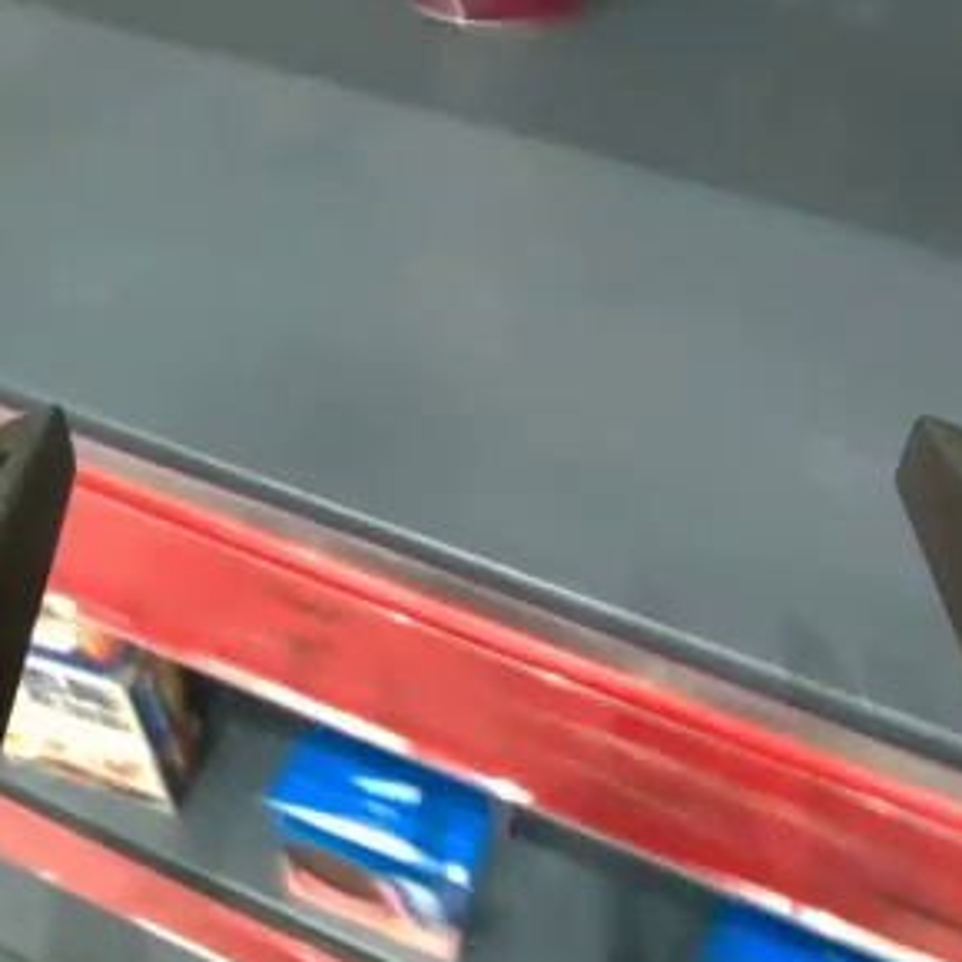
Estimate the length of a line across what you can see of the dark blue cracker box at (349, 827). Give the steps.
True size ≈ 9.6 cm
Endpoints: (269, 792), (473, 881)
Apparent size = √((473 - 269)² + (881 - 792)²) = 223 px
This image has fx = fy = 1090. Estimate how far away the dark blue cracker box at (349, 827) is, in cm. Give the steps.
Distance from the camera = focal length × true size / apparent size = 1090 × 9.6 / 223 = 46.9 cm
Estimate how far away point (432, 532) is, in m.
0.257
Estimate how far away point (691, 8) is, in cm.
39.3
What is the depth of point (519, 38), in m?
0.377
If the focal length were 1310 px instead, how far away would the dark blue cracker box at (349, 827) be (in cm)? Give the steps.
Distance from the camera = focal length × true size / apparent size = 1310 × 9.6 / 223 = 56.4 cm
